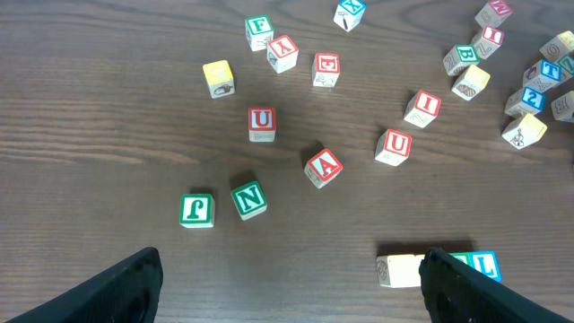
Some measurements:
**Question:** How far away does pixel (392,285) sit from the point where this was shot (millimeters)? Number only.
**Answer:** 290

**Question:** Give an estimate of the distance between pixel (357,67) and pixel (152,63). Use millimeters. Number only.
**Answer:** 281

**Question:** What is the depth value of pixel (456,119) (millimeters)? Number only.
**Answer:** 401

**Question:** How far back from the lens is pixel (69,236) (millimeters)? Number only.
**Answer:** 301

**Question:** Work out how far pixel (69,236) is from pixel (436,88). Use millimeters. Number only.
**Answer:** 491

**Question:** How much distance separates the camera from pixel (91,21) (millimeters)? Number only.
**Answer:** 399

